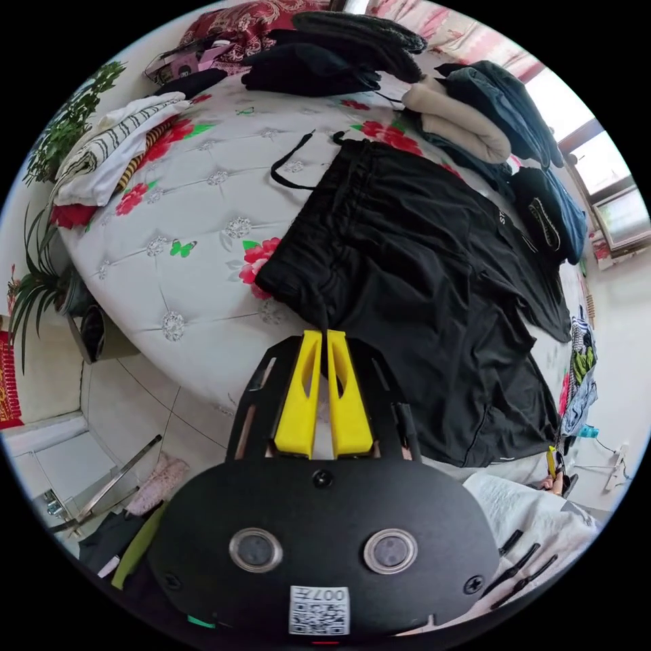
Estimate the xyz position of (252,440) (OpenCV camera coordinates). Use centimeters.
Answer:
(-2.7, 4.0, 6.0)

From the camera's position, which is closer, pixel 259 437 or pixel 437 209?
pixel 259 437

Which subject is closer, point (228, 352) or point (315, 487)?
point (315, 487)

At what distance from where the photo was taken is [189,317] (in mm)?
181

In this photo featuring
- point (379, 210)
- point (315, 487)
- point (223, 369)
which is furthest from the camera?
point (379, 210)

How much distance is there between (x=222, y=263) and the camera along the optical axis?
7.71 inches

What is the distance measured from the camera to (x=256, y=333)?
195 mm

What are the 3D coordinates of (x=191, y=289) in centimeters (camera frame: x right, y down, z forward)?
(-15.6, -4.7, 18.5)

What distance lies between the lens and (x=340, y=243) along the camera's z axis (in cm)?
21.8

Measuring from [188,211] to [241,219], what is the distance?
88 millimetres

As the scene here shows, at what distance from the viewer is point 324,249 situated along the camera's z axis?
8.40 inches

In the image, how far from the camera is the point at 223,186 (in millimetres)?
205

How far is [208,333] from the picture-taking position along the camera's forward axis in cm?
18.5

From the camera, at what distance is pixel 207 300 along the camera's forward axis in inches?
7.39

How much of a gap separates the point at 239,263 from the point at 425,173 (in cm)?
37.3

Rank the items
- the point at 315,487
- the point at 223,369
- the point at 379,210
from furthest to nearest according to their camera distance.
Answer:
the point at 379,210 → the point at 223,369 → the point at 315,487

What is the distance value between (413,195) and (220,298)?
323 millimetres

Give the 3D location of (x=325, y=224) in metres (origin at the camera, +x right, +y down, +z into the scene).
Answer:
(-0.002, -0.134, 0.220)

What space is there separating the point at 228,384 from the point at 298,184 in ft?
0.91

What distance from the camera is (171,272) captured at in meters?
0.18

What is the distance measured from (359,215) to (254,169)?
176 millimetres

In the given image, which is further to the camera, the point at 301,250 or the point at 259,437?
the point at 301,250

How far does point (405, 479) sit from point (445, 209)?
383 millimetres
